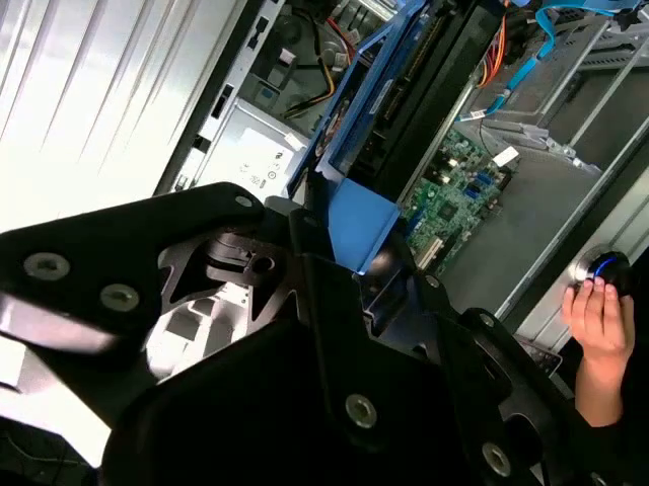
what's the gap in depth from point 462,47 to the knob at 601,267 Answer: 17.1 in
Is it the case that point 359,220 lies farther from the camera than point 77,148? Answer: no
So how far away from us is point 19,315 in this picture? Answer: 2.4 in
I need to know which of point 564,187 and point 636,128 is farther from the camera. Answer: point 564,187
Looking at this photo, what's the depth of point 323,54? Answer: 17.5 in
